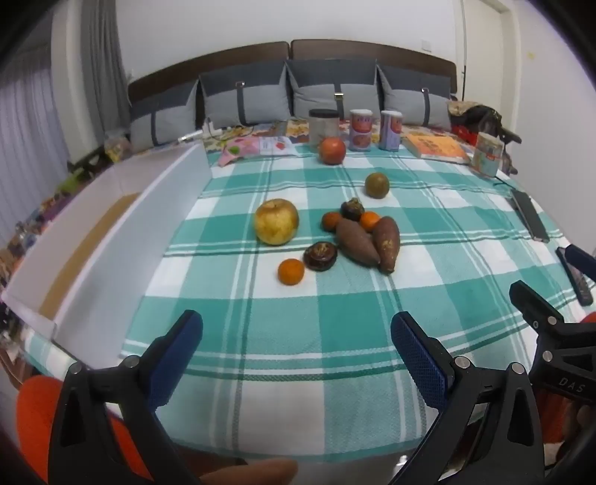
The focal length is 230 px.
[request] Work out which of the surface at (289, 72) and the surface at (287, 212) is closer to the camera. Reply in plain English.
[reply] The nearer to the camera, of the surface at (289, 72) and the surface at (287, 212), is the surface at (287, 212).
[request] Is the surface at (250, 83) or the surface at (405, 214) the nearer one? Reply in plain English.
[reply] Of the surface at (250, 83) and the surface at (405, 214), the lower depth value goes to the surface at (405, 214).
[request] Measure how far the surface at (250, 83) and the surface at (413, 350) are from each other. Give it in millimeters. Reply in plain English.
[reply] A straight line from the surface at (250, 83) to the surface at (413, 350) would be 1484 mm long.
